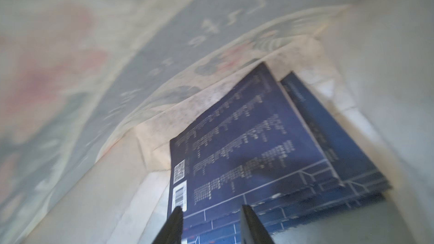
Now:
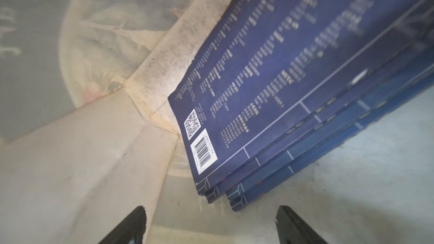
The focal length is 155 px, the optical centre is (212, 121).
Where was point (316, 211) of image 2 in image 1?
out of view
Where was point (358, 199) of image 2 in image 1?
out of view
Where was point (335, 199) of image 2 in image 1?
out of view
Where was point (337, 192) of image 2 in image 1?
out of view
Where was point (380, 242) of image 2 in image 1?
out of view
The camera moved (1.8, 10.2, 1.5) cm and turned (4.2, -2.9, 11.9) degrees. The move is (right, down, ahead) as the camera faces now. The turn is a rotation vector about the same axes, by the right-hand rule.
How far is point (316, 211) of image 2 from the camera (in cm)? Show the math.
Same point in image 1: out of view, so can't triangulate
Depth ≈ 11.4 cm
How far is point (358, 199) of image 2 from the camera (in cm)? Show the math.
Same point in image 1: out of view, so can't triangulate
Depth ≈ 10.1 cm
